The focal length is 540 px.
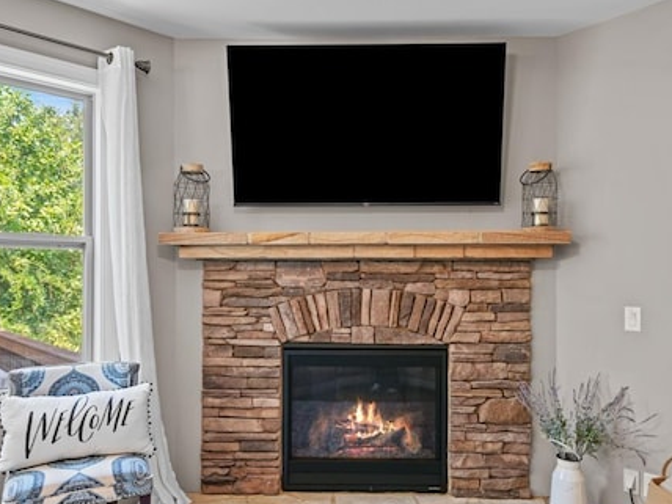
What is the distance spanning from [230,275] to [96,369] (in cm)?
80

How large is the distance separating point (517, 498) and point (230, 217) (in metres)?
2.06

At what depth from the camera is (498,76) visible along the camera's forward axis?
2.63m

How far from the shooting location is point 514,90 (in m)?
2.77

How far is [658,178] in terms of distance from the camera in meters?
2.38

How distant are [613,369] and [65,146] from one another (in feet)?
9.29

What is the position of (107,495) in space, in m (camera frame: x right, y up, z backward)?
(-0.81, -0.87, -1.95)

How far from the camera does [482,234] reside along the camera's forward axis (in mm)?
2553

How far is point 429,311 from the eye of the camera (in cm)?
273

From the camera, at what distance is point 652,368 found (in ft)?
7.72

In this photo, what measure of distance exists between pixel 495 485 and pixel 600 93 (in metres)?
2.01

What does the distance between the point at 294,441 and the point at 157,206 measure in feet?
4.62

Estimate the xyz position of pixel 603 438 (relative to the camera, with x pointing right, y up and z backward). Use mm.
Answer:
(1280, -893, -2460)

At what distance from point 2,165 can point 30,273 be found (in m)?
0.49

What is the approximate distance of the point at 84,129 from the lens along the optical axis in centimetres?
273

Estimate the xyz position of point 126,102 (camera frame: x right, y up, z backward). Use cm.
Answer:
(-98, 70, -265)

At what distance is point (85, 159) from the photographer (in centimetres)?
274

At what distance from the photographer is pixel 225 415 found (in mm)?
2799
